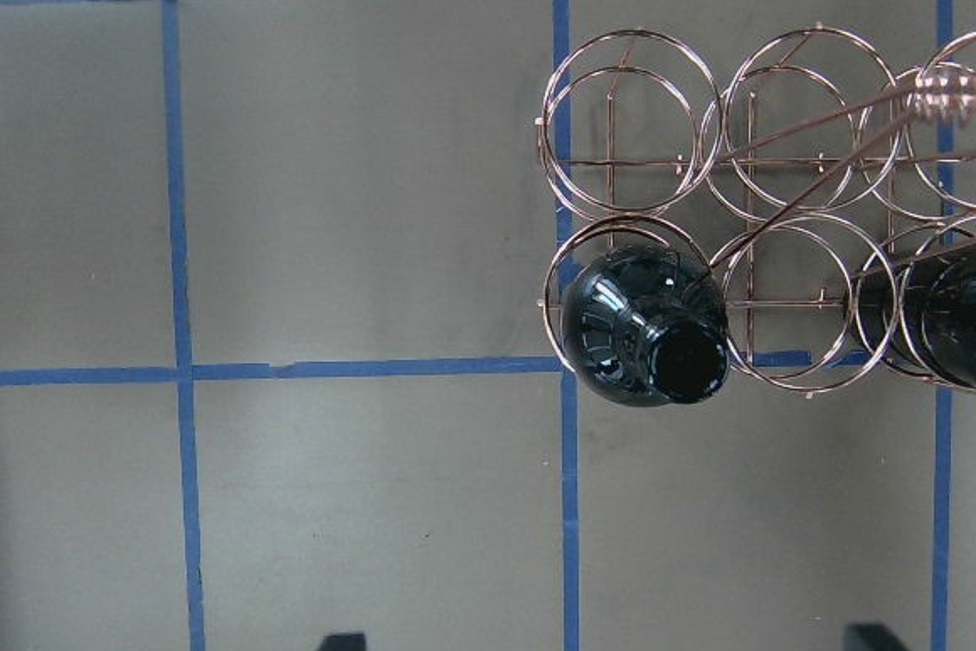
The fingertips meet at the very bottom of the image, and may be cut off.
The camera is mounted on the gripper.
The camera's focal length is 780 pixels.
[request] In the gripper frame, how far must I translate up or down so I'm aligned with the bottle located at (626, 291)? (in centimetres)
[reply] It's 7.1 cm up in the gripper's frame.
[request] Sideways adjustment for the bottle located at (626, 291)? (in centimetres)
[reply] It's 2.2 cm right.
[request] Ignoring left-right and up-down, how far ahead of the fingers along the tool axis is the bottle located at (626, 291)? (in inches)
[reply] Estimated 6.6 in.
